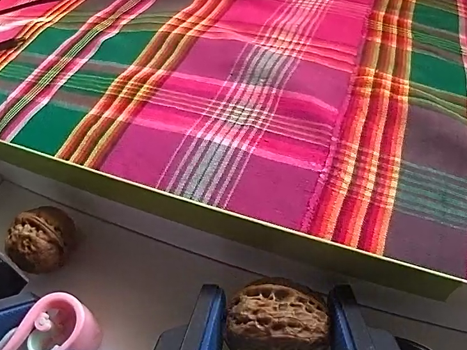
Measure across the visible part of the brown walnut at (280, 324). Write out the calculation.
Actual size: about 2.9 cm
Opposite edges: (226, 322), (329, 327)
Size in the image = sqrt((329 - 226)^2 + (327 - 322)^2) = 103 px
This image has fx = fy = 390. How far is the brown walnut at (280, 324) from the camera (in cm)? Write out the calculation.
Depth = focal length * actual size / size in the image = 390 * 2.9 / 103 = 11.0 cm
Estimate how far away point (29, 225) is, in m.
0.123
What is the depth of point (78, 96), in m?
0.199
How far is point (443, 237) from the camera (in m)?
0.149
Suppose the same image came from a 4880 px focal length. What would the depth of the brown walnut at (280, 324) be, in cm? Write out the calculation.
Depth = focal length * actual size / size in the image = 4880 * 2.9 / 103 = 137.4 cm
